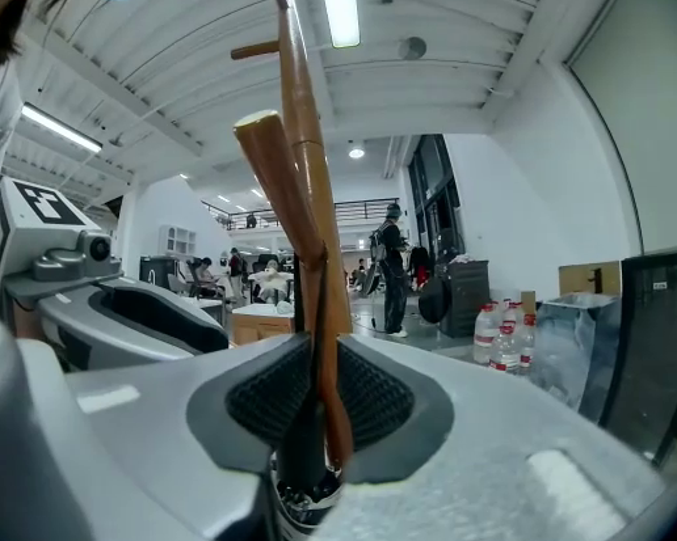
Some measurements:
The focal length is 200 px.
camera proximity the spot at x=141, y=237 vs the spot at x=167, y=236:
spot at x=141, y=237
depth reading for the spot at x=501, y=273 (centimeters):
201
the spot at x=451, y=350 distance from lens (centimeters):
176
